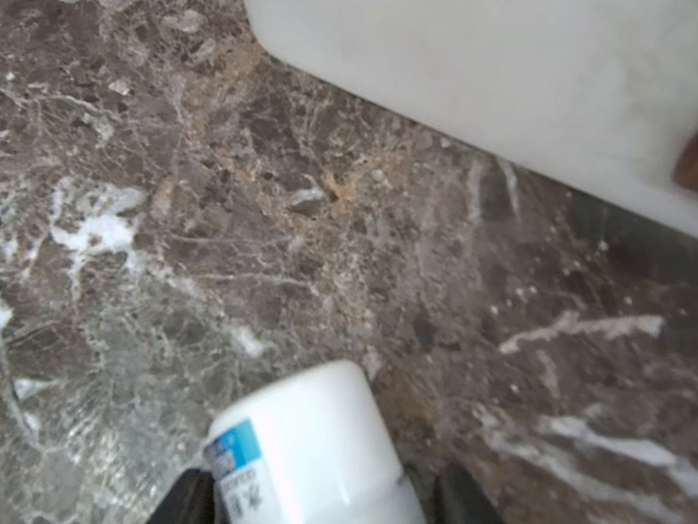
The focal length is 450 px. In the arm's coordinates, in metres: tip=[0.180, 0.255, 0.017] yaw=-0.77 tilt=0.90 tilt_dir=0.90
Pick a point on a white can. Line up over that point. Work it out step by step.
White can: at (322, 509)
Where the gripper would land: (318, 495)
Offset right in the picture ≈ 0.004 m
Offset up in the picture ≈ -0.001 m
Picture right, in the arm's axes = (cos(yaw), sin(yaw)) = (cos(-0.77), sin(-0.77)) = (0.718, -0.696)
Picture up, in the arm's axes = (-sin(yaw), cos(yaw)) = (0.696, 0.718)
Move = offset right · picture right + offset up · picture up = 0.004 · (0.718, -0.696) + (-0.001) · (0.696, 0.718) = (0.002, -0.004) m
Target = tip + move = (0.180, 0.255) + (0.002, -0.004) = (0.182, 0.251) m
Distance to move = √(0.002² + (-0.004)²) = 0.004 m
Lined up to begin with (within 0.02 m)? 0.004 < 0.02, so yes
